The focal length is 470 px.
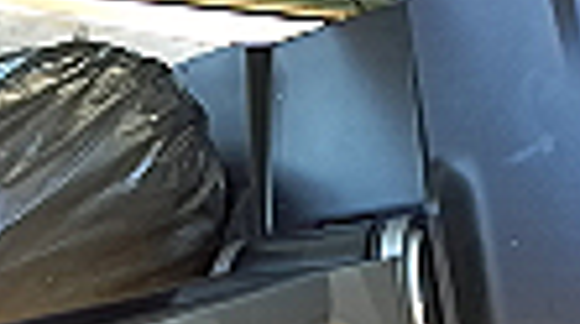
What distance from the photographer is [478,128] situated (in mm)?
407

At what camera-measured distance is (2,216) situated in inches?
12.55

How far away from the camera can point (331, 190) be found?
0.500 metres

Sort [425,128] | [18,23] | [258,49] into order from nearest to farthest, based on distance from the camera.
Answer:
1. [425,128]
2. [258,49]
3. [18,23]

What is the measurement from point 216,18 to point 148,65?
0.498 m

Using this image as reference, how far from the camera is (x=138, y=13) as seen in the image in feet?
3.141

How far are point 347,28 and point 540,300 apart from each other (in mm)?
346

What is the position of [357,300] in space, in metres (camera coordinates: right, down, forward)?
(0.042, 0.085, 0.284)

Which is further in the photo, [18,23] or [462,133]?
[18,23]

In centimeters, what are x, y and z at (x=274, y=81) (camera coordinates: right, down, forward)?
(-1.7, -9.6, 57.0)

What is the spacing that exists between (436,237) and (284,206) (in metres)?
0.198

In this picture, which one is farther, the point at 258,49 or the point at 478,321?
the point at 258,49

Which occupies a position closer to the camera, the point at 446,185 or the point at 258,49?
the point at 446,185

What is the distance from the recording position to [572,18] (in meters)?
0.385

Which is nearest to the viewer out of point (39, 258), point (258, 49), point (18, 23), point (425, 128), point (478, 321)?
point (39, 258)

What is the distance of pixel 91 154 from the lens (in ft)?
1.146

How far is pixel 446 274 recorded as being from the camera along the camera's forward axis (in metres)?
0.361

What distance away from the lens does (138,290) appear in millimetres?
359

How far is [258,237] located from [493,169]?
222 mm

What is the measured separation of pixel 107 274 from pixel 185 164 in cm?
10.0

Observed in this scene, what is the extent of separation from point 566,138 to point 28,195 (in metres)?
0.404

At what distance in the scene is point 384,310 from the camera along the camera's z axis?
0.998 feet

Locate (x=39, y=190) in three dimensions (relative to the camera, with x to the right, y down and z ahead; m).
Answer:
(-0.164, 0.019, 0.329)
